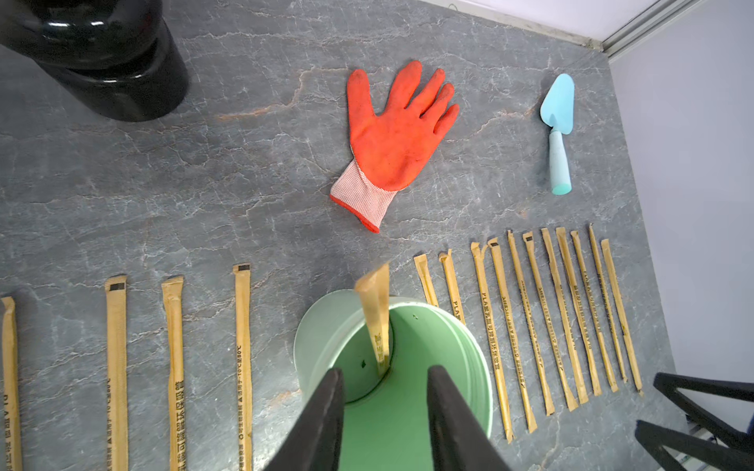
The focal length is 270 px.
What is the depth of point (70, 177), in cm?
22.2
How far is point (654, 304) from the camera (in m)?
0.477
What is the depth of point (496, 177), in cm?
38.6
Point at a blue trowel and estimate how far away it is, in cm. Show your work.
Position in the image: (556, 112)
Edges: (554, 194), (558, 76)
Span in pixels = √((558 - 554)² + (194 - 76)²) = 118 px
True span ≈ 19.5 cm
Depth = focal length · true span / span in pixels = 270 · 19.5 / 118 = 44.6 cm
